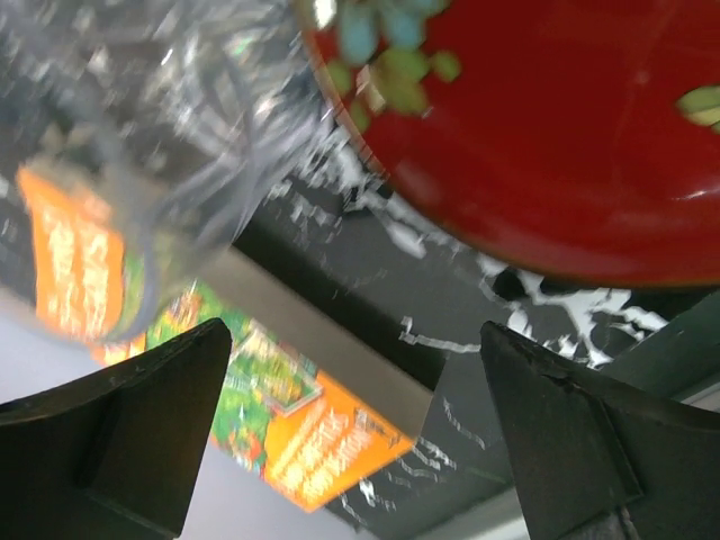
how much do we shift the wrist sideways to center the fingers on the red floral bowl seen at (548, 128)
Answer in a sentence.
Relative to the jaws, the side-to-side position of the red floral bowl seen at (548, 128) is 5.0 cm to the right.
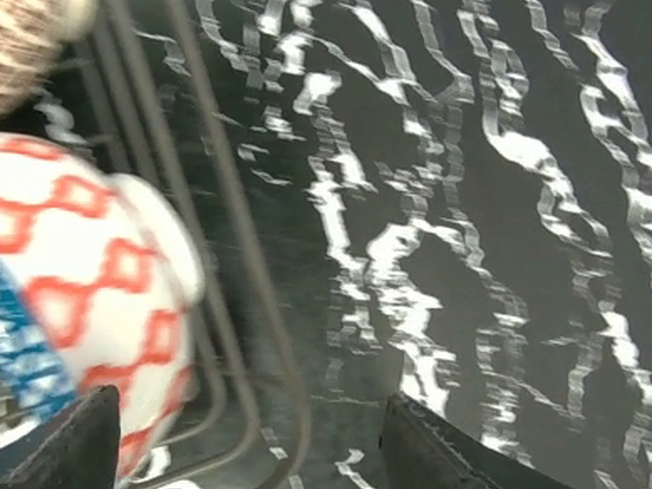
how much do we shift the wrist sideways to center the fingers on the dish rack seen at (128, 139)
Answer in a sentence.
Relative to the jaws, the side-to-side position of the dish rack seen at (128, 139) is 5.0 cm to the left.
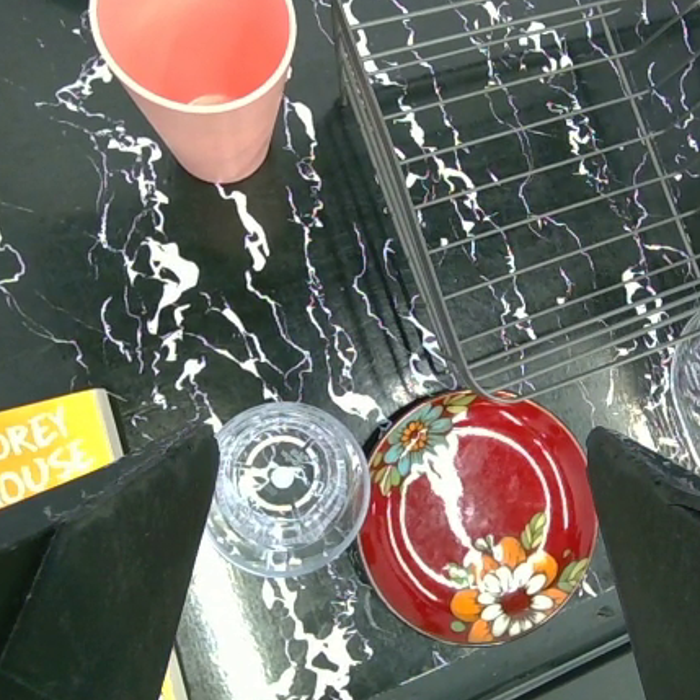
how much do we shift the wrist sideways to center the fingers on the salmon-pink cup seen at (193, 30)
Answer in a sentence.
Relative to the jaws, the side-to-side position of the salmon-pink cup seen at (193, 30) is 11.6 cm to the left.
